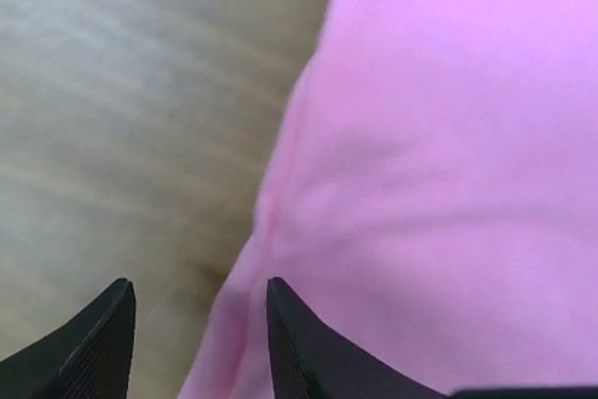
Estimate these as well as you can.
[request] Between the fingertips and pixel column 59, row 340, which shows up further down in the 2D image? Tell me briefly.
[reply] Pixel column 59, row 340 is further down in the 2D image.
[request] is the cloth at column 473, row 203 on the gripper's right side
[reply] yes
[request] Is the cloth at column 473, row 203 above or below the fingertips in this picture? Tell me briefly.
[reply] In the picture, the cloth at column 473, row 203 is above the fingertips.
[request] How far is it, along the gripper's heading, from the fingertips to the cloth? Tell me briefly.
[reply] 2 cm forward.
